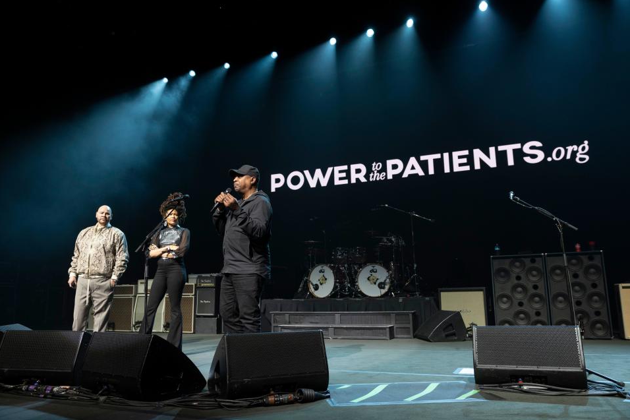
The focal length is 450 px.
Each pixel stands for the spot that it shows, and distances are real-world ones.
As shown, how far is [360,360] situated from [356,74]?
5.85 meters

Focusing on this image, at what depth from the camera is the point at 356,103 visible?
8350mm

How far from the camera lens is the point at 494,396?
255 centimetres

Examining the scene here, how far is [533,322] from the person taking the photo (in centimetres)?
610

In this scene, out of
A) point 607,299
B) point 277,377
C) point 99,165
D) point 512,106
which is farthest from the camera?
point 99,165

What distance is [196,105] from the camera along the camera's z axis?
957 cm

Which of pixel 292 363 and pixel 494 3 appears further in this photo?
pixel 494 3

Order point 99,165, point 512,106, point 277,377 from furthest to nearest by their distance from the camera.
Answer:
1. point 99,165
2. point 512,106
3. point 277,377

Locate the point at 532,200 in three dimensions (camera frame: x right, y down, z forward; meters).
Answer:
(3.39, -0.14, 6.99)

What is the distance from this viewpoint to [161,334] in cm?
753

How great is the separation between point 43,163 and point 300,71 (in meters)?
5.24

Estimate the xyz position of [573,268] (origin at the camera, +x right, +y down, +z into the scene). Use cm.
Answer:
(350, 78, 609)

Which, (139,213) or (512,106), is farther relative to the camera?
(139,213)

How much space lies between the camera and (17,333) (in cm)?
303

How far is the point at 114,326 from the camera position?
8.11 meters

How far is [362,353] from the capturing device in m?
4.78

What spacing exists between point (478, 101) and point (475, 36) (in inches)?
46.4

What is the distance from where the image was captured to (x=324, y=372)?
2.63m

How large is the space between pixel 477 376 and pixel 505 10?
6851 mm

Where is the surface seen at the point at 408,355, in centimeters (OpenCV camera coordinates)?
(95, 147, 454)

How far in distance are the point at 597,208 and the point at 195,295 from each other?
6.59 m

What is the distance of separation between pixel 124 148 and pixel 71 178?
1147 mm

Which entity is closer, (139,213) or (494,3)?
(494,3)
